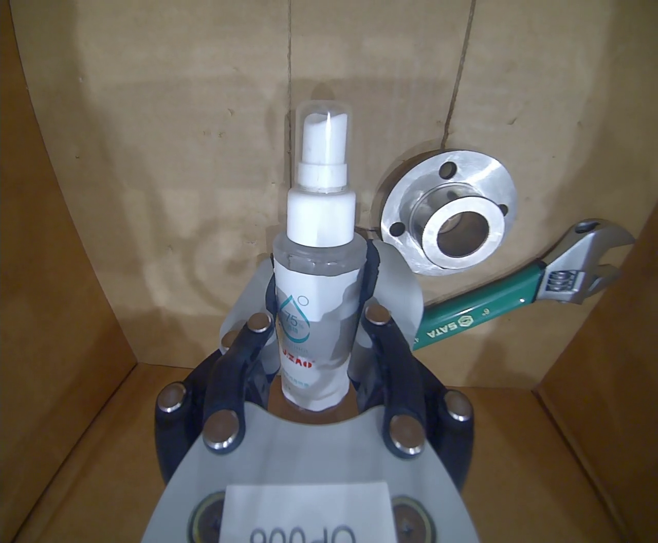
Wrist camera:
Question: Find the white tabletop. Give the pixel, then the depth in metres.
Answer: not in frame

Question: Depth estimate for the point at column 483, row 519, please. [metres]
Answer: 0.106

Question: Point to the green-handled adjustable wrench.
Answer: column 514, row 295

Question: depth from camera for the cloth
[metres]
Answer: not visible

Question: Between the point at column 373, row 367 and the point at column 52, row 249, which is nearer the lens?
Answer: point at column 373, row 367

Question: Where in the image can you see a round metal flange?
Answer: column 449, row 212

